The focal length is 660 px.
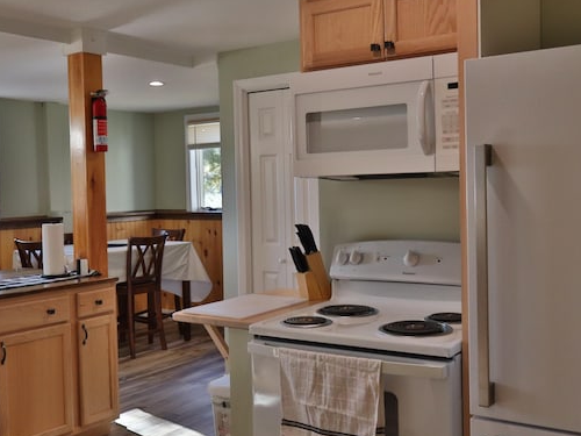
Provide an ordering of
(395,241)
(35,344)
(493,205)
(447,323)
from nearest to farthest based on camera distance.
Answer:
(493,205)
(447,323)
(395,241)
(35,344)

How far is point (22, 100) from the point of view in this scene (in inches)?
245

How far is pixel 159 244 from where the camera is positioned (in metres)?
5.48

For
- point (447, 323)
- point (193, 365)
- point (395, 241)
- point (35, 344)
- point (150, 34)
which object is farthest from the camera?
point (193, 365)

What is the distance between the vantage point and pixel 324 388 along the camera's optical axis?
2.00 metres

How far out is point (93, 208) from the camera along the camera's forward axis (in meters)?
3.74

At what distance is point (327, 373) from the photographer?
1.99 m

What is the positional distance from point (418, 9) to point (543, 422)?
1.48 metres

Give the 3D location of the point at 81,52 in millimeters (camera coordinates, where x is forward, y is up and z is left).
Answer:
(3739, 937, 1184)

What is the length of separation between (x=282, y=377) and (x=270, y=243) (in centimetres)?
229

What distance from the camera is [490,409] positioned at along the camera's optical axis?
170 cm

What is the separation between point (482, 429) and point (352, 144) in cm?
114

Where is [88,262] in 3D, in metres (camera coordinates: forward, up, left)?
(3.73, -0.25, 1.14)

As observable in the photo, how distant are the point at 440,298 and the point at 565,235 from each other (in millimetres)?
865

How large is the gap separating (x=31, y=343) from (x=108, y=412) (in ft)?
2.13

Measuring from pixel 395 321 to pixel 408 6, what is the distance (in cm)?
114

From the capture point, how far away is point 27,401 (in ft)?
10.4

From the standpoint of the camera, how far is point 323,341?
6.71 ft

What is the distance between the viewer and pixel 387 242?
8.52 feet

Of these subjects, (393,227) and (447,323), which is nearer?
(447,323)

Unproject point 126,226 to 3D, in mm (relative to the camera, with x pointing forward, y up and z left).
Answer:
(7143, -88, 1782)

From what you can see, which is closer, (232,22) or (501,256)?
(501,256)
